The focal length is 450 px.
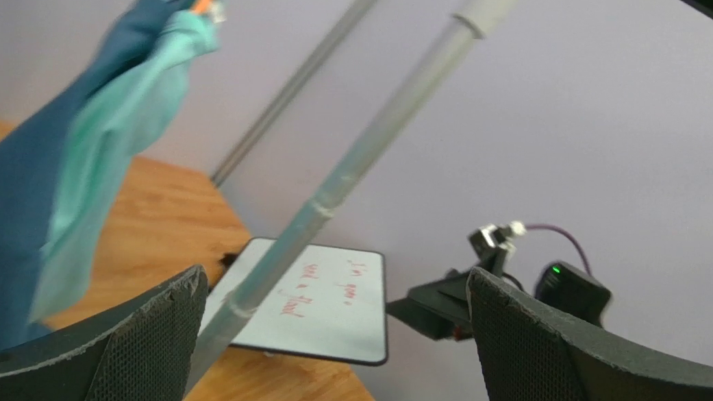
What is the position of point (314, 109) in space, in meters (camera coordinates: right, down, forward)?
(-0.106, -0.223, 1.102)

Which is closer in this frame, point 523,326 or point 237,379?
point 523,326

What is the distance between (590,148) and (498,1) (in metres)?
0.64

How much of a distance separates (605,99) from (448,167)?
30.4 cm

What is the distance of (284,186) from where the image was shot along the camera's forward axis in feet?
3.62

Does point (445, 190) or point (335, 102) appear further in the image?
point (335, 102)

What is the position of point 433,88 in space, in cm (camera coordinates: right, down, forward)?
(5.1, -7.4, 30.2)

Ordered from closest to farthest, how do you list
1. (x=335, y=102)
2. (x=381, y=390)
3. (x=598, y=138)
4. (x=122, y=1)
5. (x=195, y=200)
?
(x=122, y=1) < (x=598, y=138) < (x=381, y=390) < (x=195, y=200) < (x=335, y=102)

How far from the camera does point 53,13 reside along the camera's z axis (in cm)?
65.9

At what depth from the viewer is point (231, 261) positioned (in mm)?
861

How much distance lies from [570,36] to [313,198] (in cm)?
76.2

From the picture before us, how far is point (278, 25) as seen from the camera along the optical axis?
974mm

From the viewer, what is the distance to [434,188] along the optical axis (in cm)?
93.7

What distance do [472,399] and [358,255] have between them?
1.175ft

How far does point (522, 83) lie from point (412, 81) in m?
0.67

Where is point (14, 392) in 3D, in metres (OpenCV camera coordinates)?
(-0.047, 0.026, 0.058)

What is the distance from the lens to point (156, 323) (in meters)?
0.10

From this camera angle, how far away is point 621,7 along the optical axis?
83.6cm

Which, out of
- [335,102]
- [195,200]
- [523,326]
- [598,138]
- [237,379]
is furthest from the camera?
[335,102]

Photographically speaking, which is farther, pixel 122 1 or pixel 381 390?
pixel 381 390

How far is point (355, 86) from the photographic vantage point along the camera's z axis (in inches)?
41.88

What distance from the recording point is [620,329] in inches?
30.44

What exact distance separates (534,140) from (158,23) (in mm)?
767
